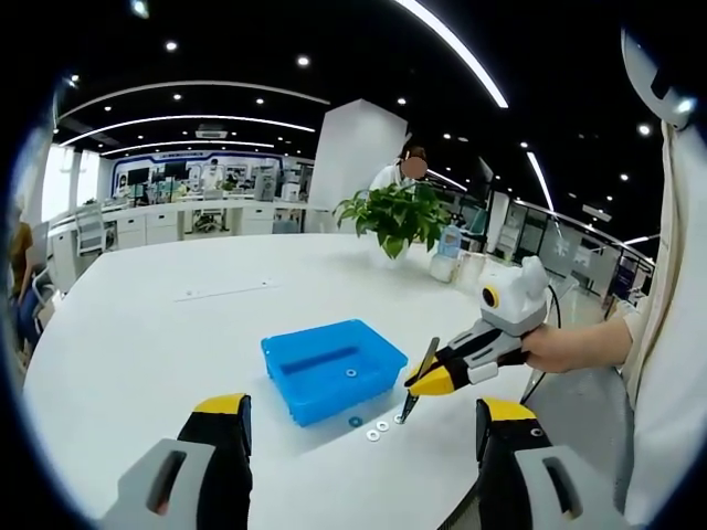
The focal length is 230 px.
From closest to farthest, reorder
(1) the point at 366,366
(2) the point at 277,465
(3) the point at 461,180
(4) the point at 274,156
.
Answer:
(2) the point at 277,465
(1) the point at 366,366
(3) the point at 461,180
(4) the point at 274,156

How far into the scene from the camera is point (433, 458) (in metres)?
0.21

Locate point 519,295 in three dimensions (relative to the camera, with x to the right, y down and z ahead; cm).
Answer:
(15.9, 1.1, 20.4)

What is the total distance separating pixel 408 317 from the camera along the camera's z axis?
0.53m

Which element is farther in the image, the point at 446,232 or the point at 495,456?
the point at 446,232

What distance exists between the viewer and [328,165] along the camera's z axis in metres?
2.90

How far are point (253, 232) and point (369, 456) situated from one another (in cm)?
267.6

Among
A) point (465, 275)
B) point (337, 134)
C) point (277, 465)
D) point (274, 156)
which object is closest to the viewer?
point (277, 465)

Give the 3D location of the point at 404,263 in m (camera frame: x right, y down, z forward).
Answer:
(0.161, -0.090, 0.964)

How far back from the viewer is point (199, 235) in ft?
10.97

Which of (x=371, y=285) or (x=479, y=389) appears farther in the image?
(x=371, y=285)

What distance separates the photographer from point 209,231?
3.64 metres

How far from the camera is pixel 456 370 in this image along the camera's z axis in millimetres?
217

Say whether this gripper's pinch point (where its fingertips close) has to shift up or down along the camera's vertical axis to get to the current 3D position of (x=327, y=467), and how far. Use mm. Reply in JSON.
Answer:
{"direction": "down", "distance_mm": 131}

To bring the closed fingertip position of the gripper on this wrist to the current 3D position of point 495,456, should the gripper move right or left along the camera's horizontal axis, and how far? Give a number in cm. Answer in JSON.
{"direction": "right", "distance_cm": 4.5}

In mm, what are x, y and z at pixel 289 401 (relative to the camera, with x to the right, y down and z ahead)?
(-79, 120, 210)

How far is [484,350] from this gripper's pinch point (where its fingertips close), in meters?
0.16

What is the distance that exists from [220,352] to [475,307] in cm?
67.0

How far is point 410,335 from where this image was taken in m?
0.46

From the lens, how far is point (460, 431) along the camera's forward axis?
0.25 metres

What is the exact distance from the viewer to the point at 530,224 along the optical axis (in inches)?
166.51

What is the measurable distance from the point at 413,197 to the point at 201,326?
2.367 feet

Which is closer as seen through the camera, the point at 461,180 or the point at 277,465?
the point at 277,465

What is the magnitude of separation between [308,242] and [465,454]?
0.98 meters

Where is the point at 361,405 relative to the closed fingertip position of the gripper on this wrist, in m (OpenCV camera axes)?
(-0.010, 0.100, 0.161)

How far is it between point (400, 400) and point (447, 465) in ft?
0.39
